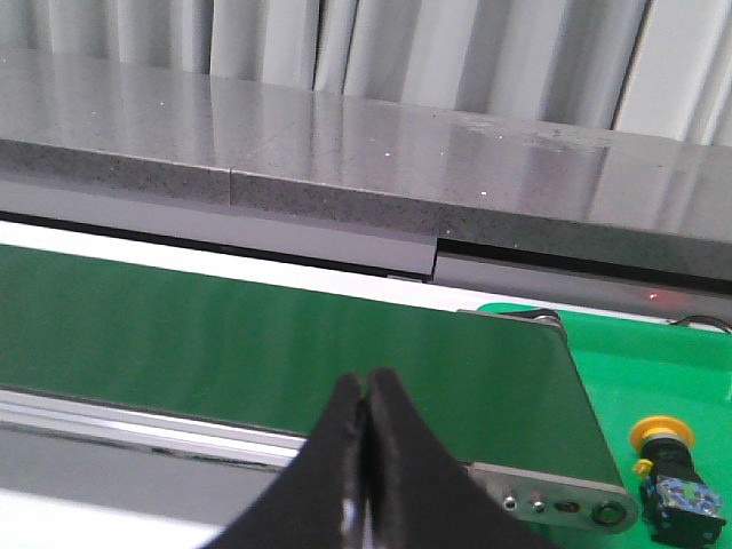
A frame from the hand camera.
The arm's lateral step to align the jaws with the button at (666, 474) is 0.180 m right.
By my estimate, the green conveyor belt at (276, 343) is 0.353 m from the camera.
To line up with the green conveyor belt at (276, 343), the gripper must shift left.
The along-axis distance from the fingertips to the button at (666, 474) works out to 0.182 m.
In end-effector coordinates, the vertical delta from the gripper's pointing axis to the button at (666, 474) is 0.172 m down.
